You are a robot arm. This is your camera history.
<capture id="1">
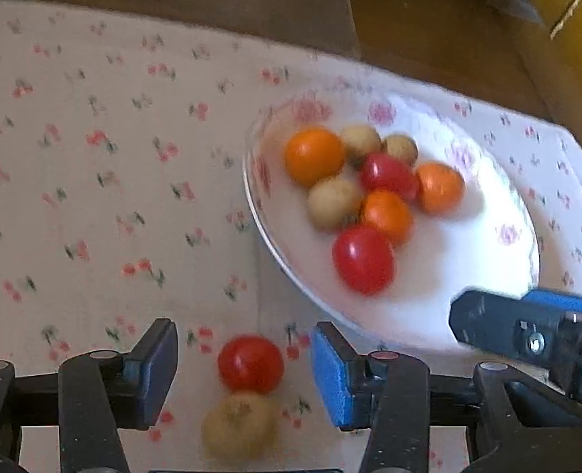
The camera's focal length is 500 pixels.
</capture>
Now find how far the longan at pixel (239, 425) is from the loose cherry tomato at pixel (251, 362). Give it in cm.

That's roughly 2.8 cm.

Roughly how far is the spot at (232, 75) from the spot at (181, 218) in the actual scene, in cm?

~12.8 cm

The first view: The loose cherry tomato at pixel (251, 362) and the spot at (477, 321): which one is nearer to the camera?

The nearer one is the spot at (477, 321).

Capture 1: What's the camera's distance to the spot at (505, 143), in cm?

I'd estimate 39.2 cm.

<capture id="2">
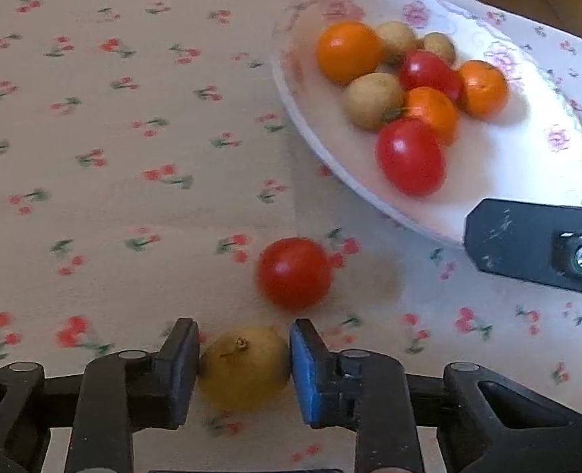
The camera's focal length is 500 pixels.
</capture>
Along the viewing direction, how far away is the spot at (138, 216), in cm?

Roughly 19.1 cm.

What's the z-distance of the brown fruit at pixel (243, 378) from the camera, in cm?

That's 13.9 cm.

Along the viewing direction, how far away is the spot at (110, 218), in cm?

Depth: 18.7 cm.

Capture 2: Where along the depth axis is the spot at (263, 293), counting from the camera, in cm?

Roughly 18.2 cm.

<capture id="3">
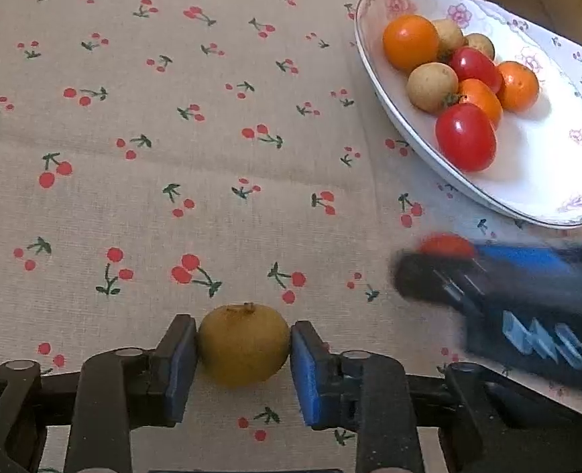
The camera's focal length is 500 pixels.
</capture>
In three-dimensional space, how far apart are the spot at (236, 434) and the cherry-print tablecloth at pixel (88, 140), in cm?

About 12.7 cm, straight-line.

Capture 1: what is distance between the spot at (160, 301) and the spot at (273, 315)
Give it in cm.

Around 5.4 cm, point to point.

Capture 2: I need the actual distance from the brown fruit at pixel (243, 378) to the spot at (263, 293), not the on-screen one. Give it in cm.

roughly 4.7 cm

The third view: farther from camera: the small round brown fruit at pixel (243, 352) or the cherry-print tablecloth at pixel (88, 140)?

The farther one is the cherry-print tablecloth.

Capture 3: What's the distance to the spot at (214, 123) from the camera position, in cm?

The spot at (214, 123) sits about 21.8 cm away.

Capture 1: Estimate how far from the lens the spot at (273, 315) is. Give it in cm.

I'd estimate 23.9 cm.

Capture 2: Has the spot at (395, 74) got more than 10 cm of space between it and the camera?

yes

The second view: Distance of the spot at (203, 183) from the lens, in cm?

Somewhere near 20.8 cm.

